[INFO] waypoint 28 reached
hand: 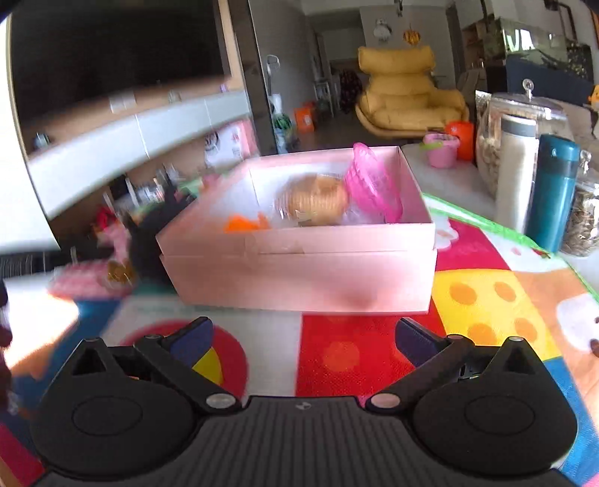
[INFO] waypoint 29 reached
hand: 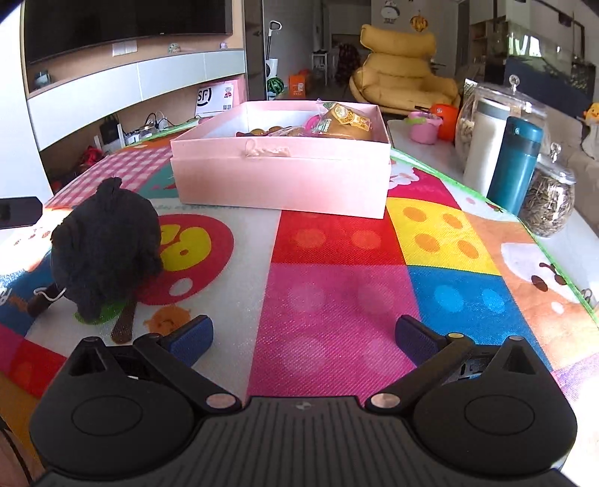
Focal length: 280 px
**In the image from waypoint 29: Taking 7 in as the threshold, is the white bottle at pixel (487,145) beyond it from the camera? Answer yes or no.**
Yes.

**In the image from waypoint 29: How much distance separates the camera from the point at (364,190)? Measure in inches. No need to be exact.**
9

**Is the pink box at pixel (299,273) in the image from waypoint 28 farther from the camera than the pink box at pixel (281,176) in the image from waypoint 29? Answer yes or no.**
No.

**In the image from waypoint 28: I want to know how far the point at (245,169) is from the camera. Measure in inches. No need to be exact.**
13

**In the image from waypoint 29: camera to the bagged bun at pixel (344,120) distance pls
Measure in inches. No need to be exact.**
10

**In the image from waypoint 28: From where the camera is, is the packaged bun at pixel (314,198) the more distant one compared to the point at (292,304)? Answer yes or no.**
Yes.

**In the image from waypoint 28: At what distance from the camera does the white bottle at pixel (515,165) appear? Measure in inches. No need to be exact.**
13

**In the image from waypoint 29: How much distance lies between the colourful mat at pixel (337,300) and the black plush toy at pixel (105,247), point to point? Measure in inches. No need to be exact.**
6

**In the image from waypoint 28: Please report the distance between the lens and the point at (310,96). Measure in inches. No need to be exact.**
173

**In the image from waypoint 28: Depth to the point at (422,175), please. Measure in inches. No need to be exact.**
29

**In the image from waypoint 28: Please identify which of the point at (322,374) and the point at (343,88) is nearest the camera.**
point at (322,374)

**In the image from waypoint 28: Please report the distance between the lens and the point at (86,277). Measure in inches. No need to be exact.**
12

